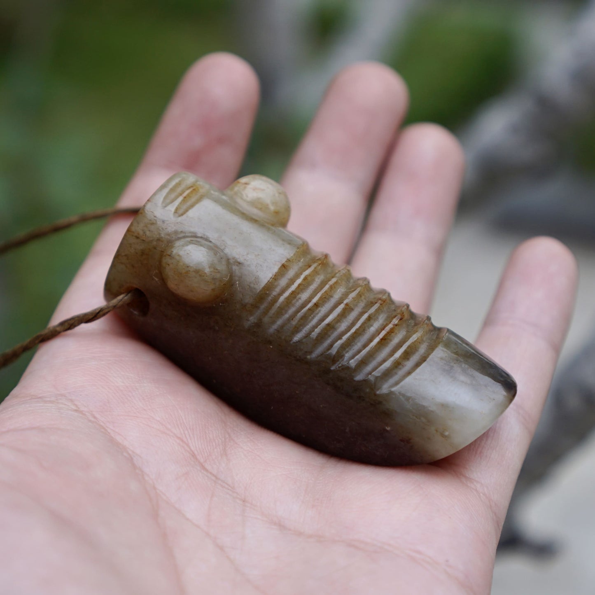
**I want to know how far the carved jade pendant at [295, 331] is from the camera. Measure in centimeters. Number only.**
17.1

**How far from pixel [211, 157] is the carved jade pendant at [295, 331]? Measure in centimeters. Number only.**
5.8

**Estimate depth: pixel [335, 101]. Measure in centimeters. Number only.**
22.7

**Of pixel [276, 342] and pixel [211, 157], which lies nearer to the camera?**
pixel [276, 342]

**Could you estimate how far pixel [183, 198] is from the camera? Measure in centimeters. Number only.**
17.5

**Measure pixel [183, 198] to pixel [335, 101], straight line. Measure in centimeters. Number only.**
6.4

